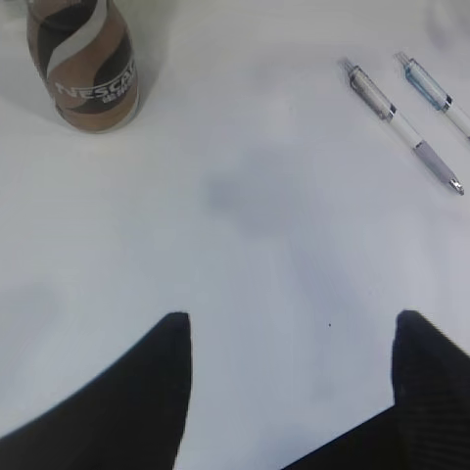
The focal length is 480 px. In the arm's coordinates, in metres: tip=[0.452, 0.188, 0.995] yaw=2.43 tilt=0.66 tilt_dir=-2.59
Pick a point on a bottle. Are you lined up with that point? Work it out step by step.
Bottle: pixel (78, 38)
Spot straight below the gripper: (213, 346)
Gap right in the picture ≈ -0.086 m
Gap up in the picture ≈ 0.155 m
Picture right, in the arm's axes = (cos(yaw), sin(yaw)) = (cos(2.43), sin(2.43)) = (-0.757, 0.653)
Picture up, in the arm's axes = (-sin(yaw), cos(yaw)) = (-0.653, -0.757)
Move = gap right × picture right + gap up × picture up = -0.086 × (-0.757, 0.653) + 0.155 × (-0.653, -0.757) = (-0.036, -0.173) m
Goal = tip + move = (0.452, 0.188) + (-0.036, -0.173) = (0.416, 0.015) m
Distance to move = √((-0.036)² + (-0.173)²) = 0.177 m
Lined up (within 0.02 m)? 0.177 ≥ 0.02, so no
